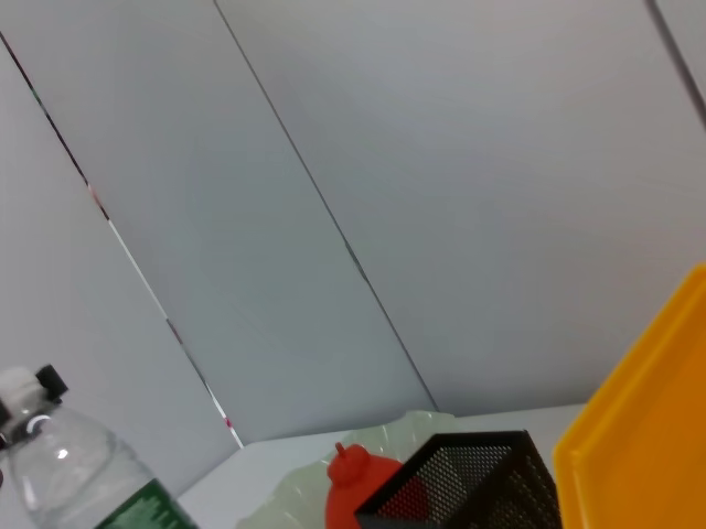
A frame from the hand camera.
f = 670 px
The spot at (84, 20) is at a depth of 839 millimeters.
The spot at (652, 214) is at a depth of 507 millimeters.
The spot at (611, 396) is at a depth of 299 millimeters.
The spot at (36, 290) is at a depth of 902 millimeters.
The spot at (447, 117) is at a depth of 583 millimeters.
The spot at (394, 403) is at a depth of 793 millimeters.
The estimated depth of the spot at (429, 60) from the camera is 569 millimeters.
